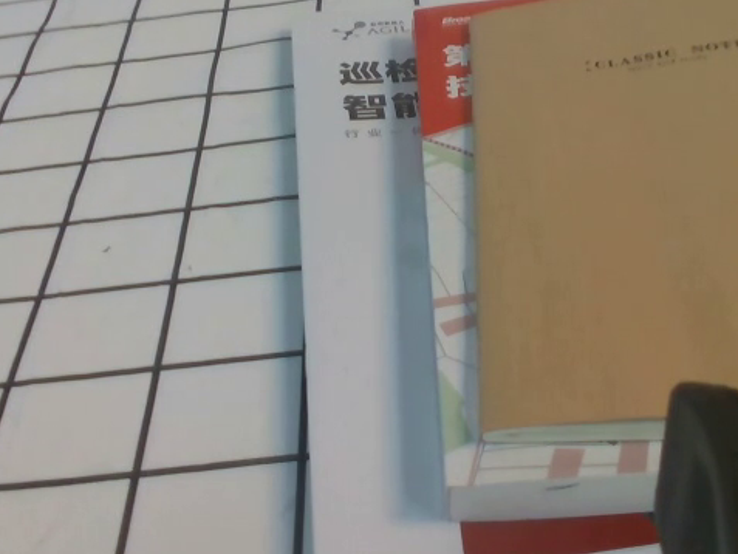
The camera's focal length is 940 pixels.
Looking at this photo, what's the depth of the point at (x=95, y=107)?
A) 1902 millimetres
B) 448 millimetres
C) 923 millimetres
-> B
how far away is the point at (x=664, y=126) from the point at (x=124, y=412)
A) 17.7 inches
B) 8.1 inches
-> B
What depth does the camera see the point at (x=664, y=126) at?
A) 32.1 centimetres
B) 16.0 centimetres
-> A
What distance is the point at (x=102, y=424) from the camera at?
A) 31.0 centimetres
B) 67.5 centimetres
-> A
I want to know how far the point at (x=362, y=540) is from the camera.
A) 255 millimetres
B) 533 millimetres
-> A
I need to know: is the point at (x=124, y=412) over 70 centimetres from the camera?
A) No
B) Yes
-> A
